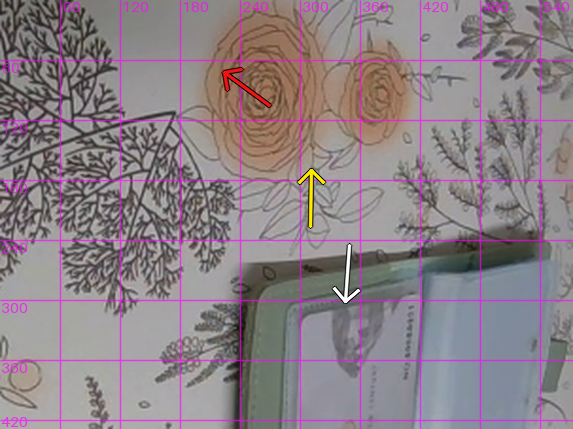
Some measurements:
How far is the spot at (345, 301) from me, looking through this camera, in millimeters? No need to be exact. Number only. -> 212
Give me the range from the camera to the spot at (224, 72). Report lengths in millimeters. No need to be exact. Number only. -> 181
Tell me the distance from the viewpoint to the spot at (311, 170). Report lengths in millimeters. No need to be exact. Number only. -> 206
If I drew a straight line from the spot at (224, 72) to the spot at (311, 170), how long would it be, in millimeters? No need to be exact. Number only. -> 40
